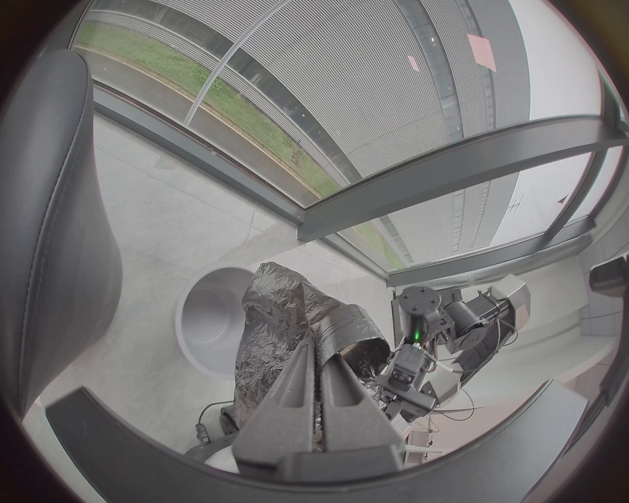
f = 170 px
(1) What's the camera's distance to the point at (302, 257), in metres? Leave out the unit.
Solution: 0.819
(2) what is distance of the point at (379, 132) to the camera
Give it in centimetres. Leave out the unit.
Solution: 47.8
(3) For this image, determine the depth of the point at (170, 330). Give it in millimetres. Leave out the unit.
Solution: 337
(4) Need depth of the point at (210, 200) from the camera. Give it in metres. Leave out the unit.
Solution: 0.502
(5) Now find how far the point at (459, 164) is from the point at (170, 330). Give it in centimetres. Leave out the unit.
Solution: 103.0
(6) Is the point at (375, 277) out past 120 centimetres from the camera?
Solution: yes
